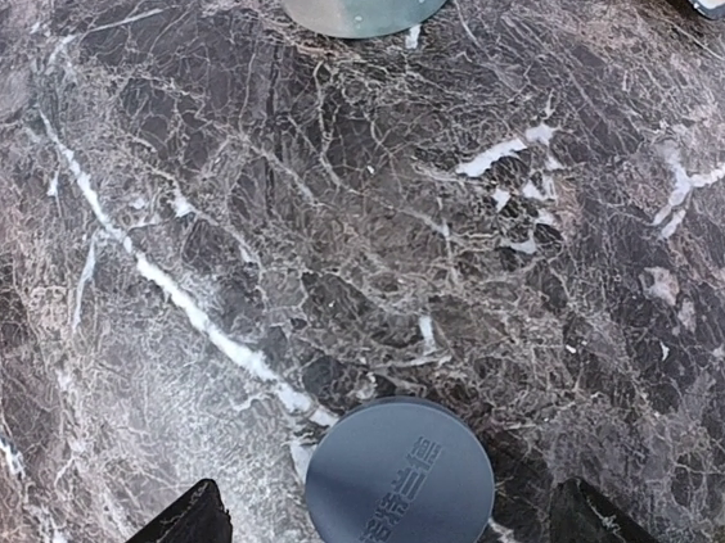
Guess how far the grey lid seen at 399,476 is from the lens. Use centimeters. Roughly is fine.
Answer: 11 cm.
